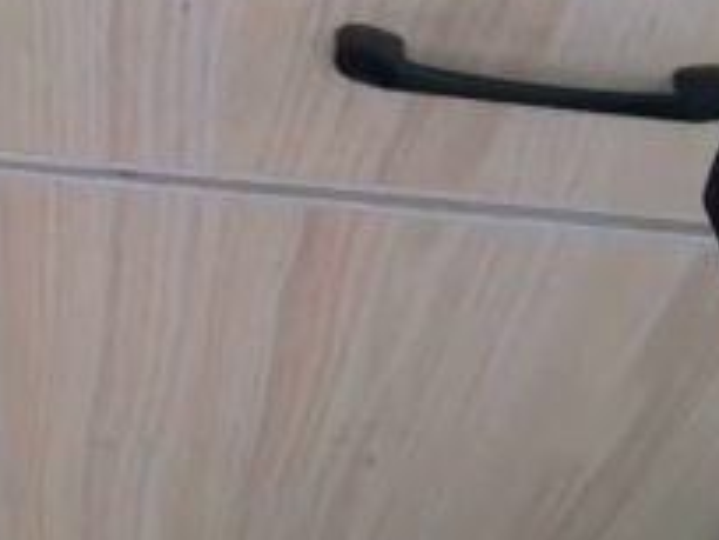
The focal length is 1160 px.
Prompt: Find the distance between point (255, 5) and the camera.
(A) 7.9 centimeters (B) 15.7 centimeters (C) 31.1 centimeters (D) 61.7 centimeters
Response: (C) 31.1 centimeters

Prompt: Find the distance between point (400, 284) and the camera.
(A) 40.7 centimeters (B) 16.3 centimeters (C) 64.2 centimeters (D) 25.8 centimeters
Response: (A) 40.7 centimeters

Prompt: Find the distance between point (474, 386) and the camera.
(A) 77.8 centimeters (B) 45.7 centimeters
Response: (B) 45.7 centimeters

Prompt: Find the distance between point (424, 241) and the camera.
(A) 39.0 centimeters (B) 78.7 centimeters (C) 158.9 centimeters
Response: (A) 39.0 centimeters

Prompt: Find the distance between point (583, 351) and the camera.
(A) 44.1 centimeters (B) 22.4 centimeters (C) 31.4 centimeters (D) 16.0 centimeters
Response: (A) 44.1 centimeters

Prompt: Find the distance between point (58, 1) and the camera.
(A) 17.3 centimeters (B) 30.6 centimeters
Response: (B) 30.6 centimeters

